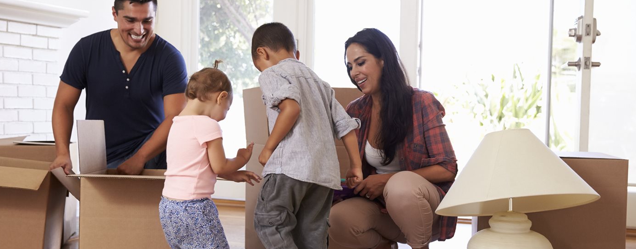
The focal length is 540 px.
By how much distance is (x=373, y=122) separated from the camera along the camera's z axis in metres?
2.00

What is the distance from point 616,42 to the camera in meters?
3.00

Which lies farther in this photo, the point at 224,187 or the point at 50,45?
the point at 224,187

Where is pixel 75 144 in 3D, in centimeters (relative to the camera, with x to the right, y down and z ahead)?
(-108, 9, 238)

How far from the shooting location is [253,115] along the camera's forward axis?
7.46 ft

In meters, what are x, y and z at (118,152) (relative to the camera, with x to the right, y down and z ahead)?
(-0.74, 0.10, 2.00)

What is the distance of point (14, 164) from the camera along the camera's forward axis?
1.95 m

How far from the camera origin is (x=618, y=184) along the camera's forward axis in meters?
1.79

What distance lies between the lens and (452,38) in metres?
3.93

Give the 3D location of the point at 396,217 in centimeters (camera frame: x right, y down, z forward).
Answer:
(26, 30, 179)

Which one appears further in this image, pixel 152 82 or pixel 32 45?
pixel 32 45

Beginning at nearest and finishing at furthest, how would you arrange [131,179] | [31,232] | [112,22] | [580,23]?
[131,179], [31,232], [580,23], [112,22]

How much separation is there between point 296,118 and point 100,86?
34.7 inches

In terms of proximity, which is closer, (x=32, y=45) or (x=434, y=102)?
(x=434, y=102)

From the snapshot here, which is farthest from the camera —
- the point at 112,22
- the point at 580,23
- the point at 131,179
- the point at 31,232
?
the point at 112,22

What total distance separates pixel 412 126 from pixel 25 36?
6.97 feet

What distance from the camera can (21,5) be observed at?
267 centimetres

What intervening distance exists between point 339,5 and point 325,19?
0.13 metres

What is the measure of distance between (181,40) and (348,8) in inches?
47.4

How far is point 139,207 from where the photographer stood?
164 cm

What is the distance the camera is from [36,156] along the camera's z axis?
2.09 m

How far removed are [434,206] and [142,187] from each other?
37.0 inches

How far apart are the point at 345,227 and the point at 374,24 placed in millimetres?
1932
